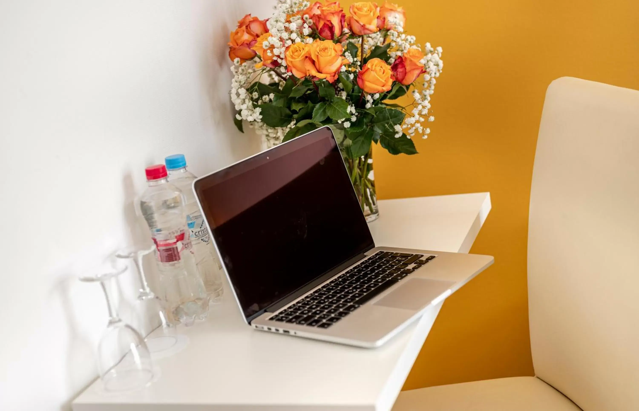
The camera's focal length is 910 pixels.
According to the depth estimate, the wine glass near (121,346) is 1.1 m from the camera.
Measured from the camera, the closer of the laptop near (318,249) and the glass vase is the laptop.
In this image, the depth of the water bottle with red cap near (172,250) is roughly 1.2 m.
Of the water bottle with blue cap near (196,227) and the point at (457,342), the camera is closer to the water bottle with blue cap near (196,227).
